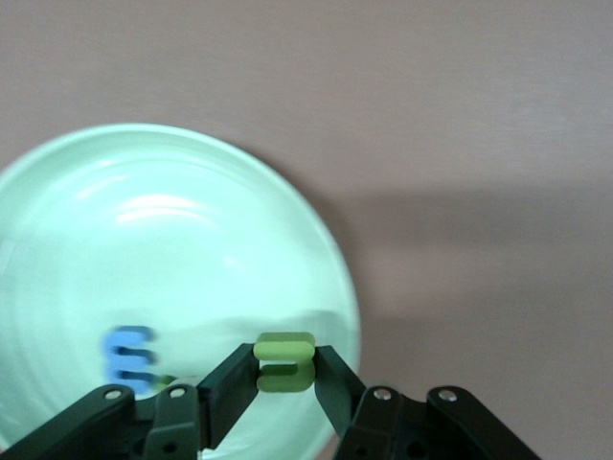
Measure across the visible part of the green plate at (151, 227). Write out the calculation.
Actual size ≈ 13.3 cm
Opposite edges: (121, 125), (178, 374)
Apparent size = √((178 - 121)² + (374 - 125)²) = 255 px
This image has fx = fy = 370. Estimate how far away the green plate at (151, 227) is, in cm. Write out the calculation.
Depth = focal length × actual size / apparent size = 370 × 13.3 / 255 = 19.3 cm
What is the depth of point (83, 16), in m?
0.19
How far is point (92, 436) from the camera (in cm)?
10.0
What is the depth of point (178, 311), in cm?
20.0
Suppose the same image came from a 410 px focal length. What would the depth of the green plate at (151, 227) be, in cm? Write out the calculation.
Depth = focal length × actual size / apparent size = 410 × 13.3 / 255 = 21.4 cm
